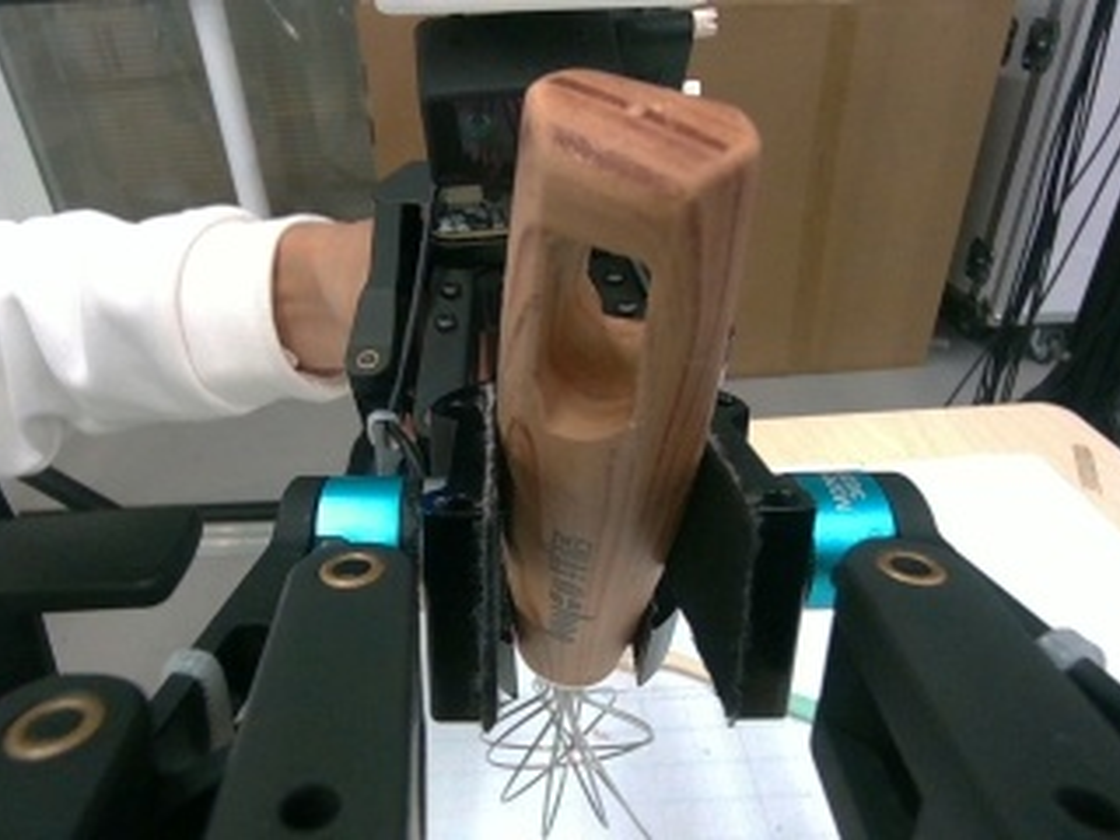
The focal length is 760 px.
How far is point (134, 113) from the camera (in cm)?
225.6
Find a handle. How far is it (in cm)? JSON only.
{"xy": [635, 180], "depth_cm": 6.7}
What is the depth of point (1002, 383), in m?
1.214
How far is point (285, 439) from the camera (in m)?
1.829
